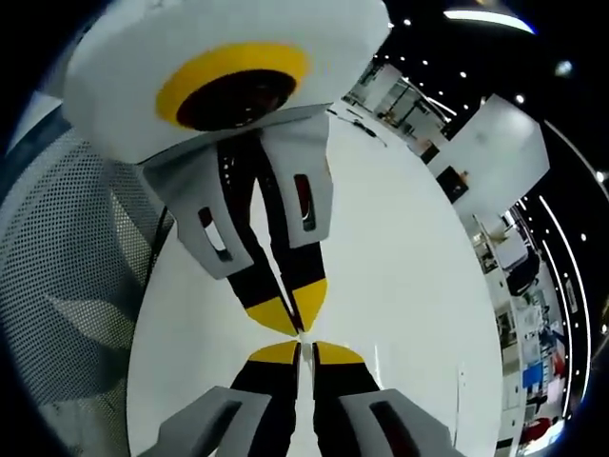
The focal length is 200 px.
Which is nearest the camera out of pixel <291, 125> and pixel <363, 99>? Reply in plain English. Answer: The closer one is pixel <291, 125>.
From this vantage point, how far off is pixel <142, 227>? Reply in plain English. Answer: Pixel <142, 227> sits about 17.7 centimetres away.
Estimate depth: pixel <304, 307>. Reply in plain English. Answer: Around 11.4 centimetres.
is pixel <258, 336> further away than 26 centimetres from cam Answer: No
Between pixel <258, 336> and pixel <241, 315>, how far is it? Reply in plain English. Answer: 2.8 centimetres
What's the z-distance of pixel <241, 315> from the camera? Reply in plain English. Answer: Approximately 19.3 centimetres.
Need depth of pixel <466, 327> from the camera. Reply in plain English. Answer: Maybe 39.9 centimetres.
